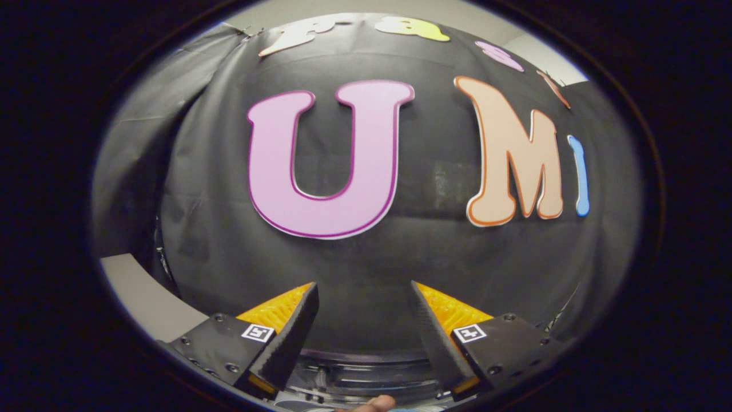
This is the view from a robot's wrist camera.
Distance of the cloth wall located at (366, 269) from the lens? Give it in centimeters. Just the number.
31.0

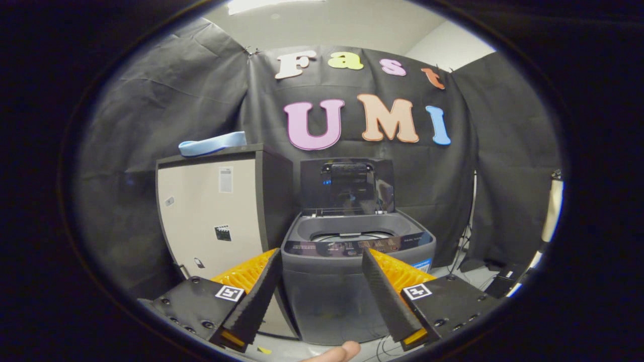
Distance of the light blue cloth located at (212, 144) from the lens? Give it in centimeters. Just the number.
26.9

